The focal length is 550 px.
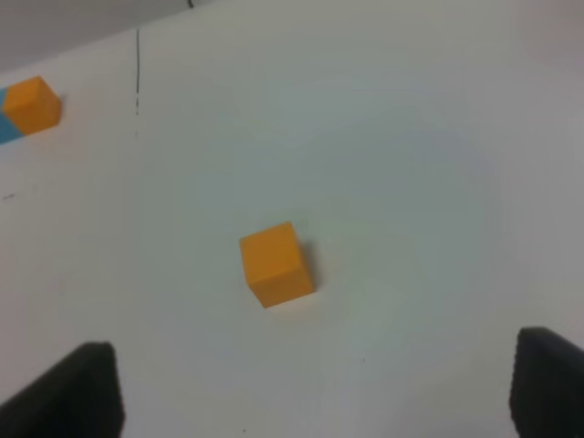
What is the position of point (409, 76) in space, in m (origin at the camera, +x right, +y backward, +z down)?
(0.110, -0.535, -0.138)

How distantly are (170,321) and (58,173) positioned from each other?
0.720 feet

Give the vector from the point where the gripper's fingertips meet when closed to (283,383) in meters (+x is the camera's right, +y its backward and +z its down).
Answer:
(-0.010, -0.254, 0.080)

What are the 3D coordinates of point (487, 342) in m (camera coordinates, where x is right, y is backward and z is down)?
(0.124, -0.359, 0.079)

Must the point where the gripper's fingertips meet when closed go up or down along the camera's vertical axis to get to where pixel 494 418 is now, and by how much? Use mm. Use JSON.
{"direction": "down", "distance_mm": 87}

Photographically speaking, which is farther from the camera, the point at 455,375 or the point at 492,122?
the point at 492,122

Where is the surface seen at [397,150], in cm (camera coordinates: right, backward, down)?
(8.9, -47.9, -6.0)

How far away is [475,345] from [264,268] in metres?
0.146

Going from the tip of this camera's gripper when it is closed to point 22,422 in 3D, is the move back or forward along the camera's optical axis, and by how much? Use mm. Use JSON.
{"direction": "back", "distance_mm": 35}

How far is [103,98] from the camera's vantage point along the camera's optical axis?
610 mm

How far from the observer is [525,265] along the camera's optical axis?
385 mm

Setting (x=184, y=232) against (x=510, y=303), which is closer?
(x=510, y=303)

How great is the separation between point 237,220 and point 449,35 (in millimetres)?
290

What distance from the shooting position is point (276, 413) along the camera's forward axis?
0.364 m

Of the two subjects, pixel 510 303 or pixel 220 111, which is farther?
pixel 220 111

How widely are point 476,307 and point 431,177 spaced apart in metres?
0.122

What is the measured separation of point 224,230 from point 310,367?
145 mm

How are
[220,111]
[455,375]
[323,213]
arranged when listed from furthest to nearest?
[220,111]
[323,213]
[455,375]

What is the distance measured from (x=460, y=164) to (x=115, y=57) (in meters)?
0.425

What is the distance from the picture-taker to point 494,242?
1.319ft

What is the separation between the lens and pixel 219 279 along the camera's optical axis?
43.7 cm

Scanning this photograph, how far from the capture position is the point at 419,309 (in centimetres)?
38.4

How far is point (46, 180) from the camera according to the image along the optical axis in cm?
54.3

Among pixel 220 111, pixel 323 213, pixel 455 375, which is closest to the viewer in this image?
pixel 455 375

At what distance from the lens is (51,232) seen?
50.0 cm

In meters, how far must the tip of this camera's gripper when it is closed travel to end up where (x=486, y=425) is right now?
0.253

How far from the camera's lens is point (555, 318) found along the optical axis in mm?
357
